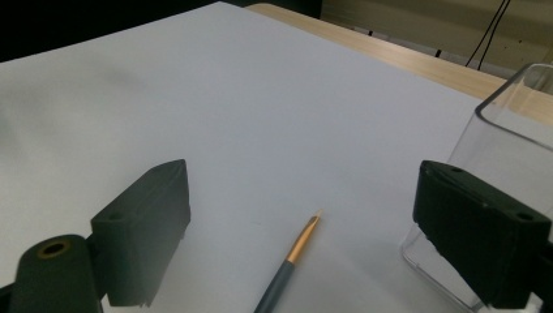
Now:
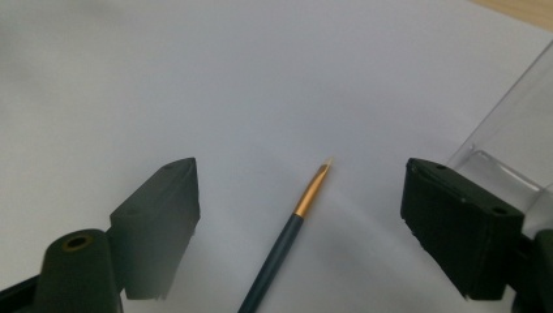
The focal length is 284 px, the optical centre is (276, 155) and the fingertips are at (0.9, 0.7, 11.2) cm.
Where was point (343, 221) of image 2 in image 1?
[332, 269]
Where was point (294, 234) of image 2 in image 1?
[286, 279]
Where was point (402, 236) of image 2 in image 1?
[387, 284]
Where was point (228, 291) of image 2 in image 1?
out of view
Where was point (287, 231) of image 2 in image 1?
[280, 277]
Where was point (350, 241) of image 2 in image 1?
[339, 289]
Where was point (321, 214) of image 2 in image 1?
[311, 263]
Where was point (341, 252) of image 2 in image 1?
[330, 299]
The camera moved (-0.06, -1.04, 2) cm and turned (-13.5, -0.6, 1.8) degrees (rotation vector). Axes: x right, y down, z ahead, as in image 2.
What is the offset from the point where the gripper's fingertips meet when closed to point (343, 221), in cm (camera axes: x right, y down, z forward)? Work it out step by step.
Same point in image 1: (332, 269)
Lens distortion: small
Without the rotation = (332, 269) rotated by (13.5, 0.6, -1.8) degrees = (334, 195)
Disparity in y = 195 − 221 = -26 px
Pixels from centre = 195 − 155 = 40 px
Depth = (focal length × move down − pixels from centre × move ahead) / disparity = (284 × (-1.04) − 40 × 2) / (-26) = (-295.36 − 80) / (-26) = -375.36 / (-26) = 14.4 cm
Right of the camera = (x − centre x) × depth / focal length = (343 − 276) × 14.4 / 284 = 3.4 cm
Down from the camera = (y − centre y) × depth / focal length = (221 − 155) × 14.4 / 284 = 3.3 cm
From the fingertips = (right, down, depth) − fingertips = (3.4, 3.3, 14.4) − (0.9, 0.7, 11.2) = (2.5, 2.6, 3.2) cm
Between the fingers? no
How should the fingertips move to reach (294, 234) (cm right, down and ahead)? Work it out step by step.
Same point in image 1: (286, 279)
Lens distortion: small
Without the rotation = (286, 279) rotated by (13.5, 0.6, -1.8) degrees = (291, 205)
Disparity in y = 205 − 234 = -29 px
Pixels from centre = 205 − 155 = 50 px
Depth = (focal length × move down − pixels from centre × move ahead) / disparity = (284 × (-1.04) − 50 × 2) / (-29) = (-295.36 − 100) / (-29) = -395.36 / (-29) = 13.6 cm
Right of the camera = (x − centre x) × depth / focal length = (294 − 276) × 13.6 / 284 = 0.9 cm
Down from the camera = (y − centre y) × depth / focal length = (234 − 155) × 13.6 / 284 = 3.8 cm
From the fingertips = (right, down, depth) − fingertips = (0.9, 3.8, 13.6) − (0.9, 0.7, 11.2) = (0.0, 3.1, 2.4) cm
Between the fingers? no
